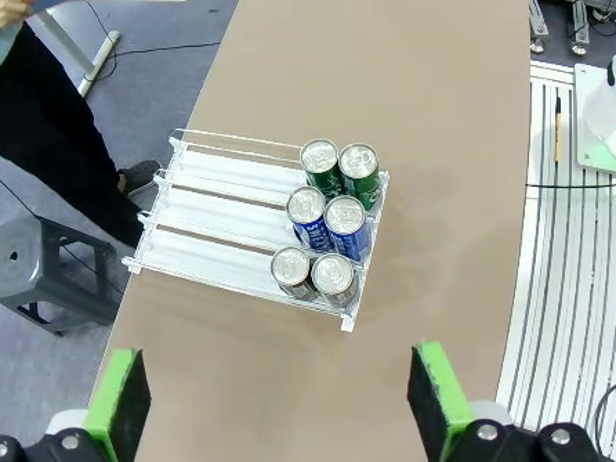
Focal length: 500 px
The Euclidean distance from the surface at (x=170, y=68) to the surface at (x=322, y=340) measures 178.6 cm.
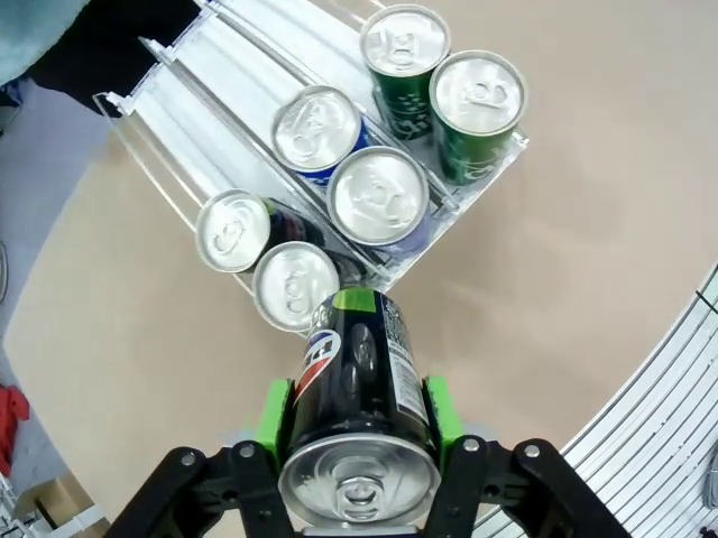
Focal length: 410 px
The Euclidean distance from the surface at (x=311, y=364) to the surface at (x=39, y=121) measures 237.7 cm.
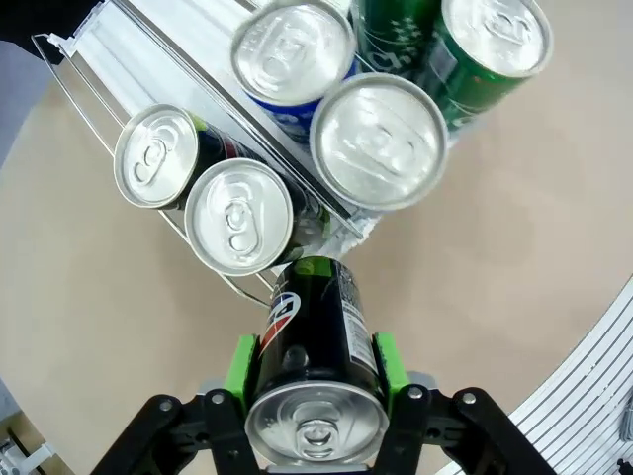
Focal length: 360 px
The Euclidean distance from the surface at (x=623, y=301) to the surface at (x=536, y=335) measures 10.6 cm.
